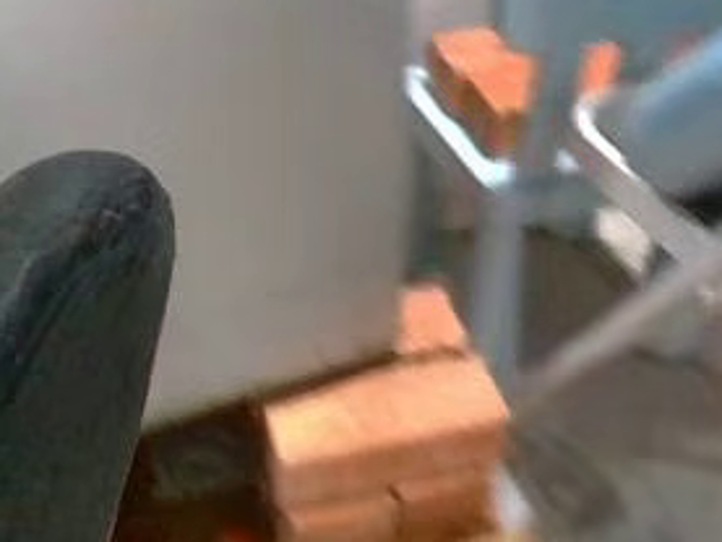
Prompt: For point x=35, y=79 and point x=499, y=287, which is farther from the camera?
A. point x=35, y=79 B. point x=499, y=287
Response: B

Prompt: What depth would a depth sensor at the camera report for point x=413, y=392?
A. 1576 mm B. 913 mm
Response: B

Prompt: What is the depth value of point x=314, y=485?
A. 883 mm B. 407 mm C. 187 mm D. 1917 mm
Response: A

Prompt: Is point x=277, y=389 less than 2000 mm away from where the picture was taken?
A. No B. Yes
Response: B

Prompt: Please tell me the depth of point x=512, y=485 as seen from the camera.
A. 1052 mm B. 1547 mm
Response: A

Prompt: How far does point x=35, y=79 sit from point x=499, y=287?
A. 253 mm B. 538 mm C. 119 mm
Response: B

